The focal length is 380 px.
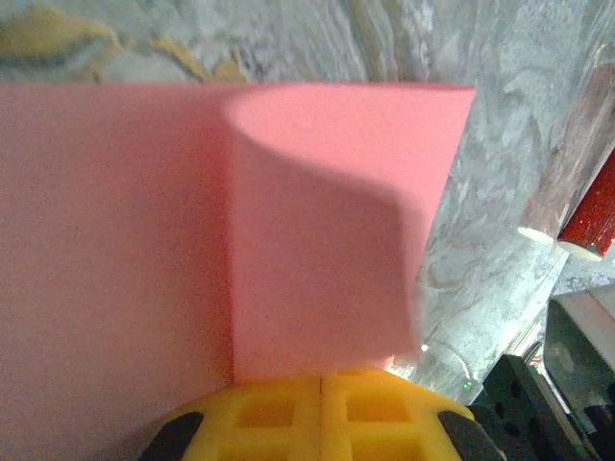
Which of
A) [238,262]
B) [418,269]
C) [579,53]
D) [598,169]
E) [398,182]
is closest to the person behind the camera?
[238,262]

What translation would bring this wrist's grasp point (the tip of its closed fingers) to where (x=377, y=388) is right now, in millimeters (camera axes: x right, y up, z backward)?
(11, 5, 22)

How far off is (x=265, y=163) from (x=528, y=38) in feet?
0.326

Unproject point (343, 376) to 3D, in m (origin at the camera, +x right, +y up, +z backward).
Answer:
(0.006, -0.029, -0.076)

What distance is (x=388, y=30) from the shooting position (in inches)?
2.58

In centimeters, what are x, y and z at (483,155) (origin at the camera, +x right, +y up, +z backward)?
(5.7, 2.5, -12.4)

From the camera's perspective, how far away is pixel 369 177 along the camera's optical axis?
0.279 ft

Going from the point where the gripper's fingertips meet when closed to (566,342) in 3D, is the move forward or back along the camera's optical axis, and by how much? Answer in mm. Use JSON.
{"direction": "forward", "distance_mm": 27}

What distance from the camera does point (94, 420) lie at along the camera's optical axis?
54 mm

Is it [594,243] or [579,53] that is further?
[594,243]

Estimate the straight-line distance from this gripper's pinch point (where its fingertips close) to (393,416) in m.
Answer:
0.027

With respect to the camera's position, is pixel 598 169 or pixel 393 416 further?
pixel 598 169

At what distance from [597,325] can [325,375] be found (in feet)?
0.286

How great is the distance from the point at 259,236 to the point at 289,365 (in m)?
0.034

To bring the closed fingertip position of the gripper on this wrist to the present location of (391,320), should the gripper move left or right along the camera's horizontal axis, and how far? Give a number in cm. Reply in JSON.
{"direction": "right", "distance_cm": 2.4}

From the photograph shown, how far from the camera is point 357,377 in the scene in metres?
0.075

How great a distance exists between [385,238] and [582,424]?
0.105 metres

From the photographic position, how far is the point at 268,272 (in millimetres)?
70

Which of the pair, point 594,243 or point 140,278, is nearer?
point 140,278

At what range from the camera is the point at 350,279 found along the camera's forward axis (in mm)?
92

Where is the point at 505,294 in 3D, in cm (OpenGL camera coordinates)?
(14.0, -4.6, -27.0)

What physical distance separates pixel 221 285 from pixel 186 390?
0.78 inches

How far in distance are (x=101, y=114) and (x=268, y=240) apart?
3.4cm

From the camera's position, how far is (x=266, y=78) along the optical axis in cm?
5.1

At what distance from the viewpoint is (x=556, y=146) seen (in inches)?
7.83

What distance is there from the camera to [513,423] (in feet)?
0.491

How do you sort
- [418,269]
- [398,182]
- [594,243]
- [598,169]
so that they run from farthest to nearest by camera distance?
[598,169] → [594,243] → [418,269] → [398,182]
